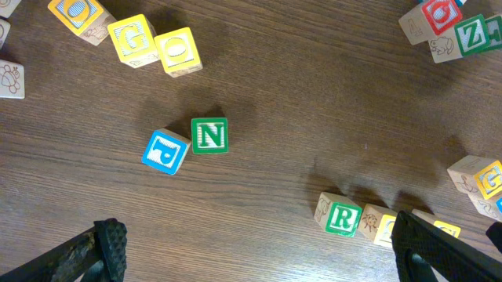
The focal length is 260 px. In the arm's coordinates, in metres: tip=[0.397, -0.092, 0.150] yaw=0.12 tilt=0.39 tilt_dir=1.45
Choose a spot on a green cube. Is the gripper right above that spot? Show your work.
Green cube: at (209, 128)
Spot straight below the gripper: (234, 163)
Gap right in the picture ≈ -0.022 m
Gap up in the picture ≈ 0.035 m
Picture right, in the arm's axes = (cos(yaw), sin(yaw)) = (cos(0.12), sin(0.12)) = (0.993, 0.120)
Picture up, in the arm's axes = (-sin(yaw), cos(yaw)) = (-0.120, 0.993)
Move = gap right · picture right + gap up · picture up = -0.022 · (0.993, 0.120) + 0.035 · (-0.120, 0.993) = (-0.026, 0.032) m
Target = tip + move = (0.397, -0.092) + (-0.026, 0.032) = (0.371, -0.060) m
Distance to move = √((-0.026)² + 0.032²) = 0.041 m
Lined up (within 0.02 m)? 0.041 ≥ 0.02, so no
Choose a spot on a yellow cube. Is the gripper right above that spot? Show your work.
Yellow cube: at (175, 43)
Spot straight below the gripper: (234, 163)
Gap right in the picture ≈ -0.049 m
Gap up in the picture ≈ 0.104 m
Picture right, in the arm's axes = (cos(yaw), sin(yaw)) = (cos(0.12), sin(0.12)) = (0.993, 0.120)
Picture up, in the arm's axes = (-sin(yaw), cos(yaw)) = (-0.120, 0.993)
Move = gap right · picture right + gap up · picture up = -0.049 · (0.993, 0.120) + 0.104 · (-0.120, 0.993) = (-0.061, 0.097) m
Target = tip + move = (0.397, -0.092) + (-0.061, 0.097) = (0.336, 0.005) m
Distance to move = √((-0.061)² + 0.097²) = 0.115 m
Lined up (within 0.02 m)? 0.115 ≥ 0.02, so no
